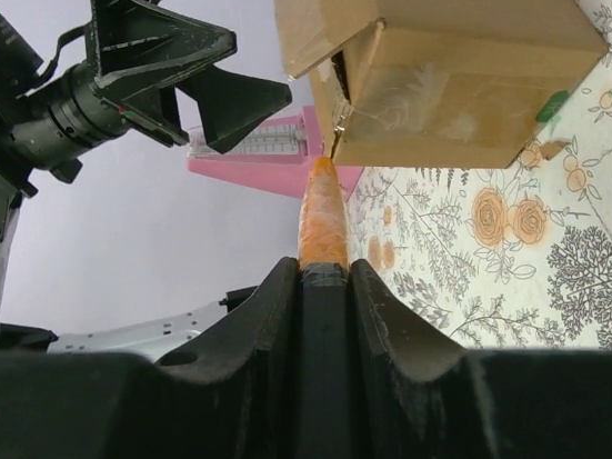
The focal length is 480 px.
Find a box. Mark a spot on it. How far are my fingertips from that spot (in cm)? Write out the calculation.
Where the fingertips would meet: at (325, 269), depth ≈ 14.9 cm
Box: at (445, 43), depth ≈ 20.6 cm
Forward = object depth − fingertip depth = 20.6 − 14.9 = 5.7 cm
Right of the fingertips ≈ 5.2 cm
Down from the fingertips ≈ -9.0 cm
Straight-line distance = √(forward² + right² + down²) = √(5.7² + 5.2² + (-9.0)²) = 11.9 cm
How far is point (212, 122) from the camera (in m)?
0.365
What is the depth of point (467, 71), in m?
0.222
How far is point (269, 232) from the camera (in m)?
0.867
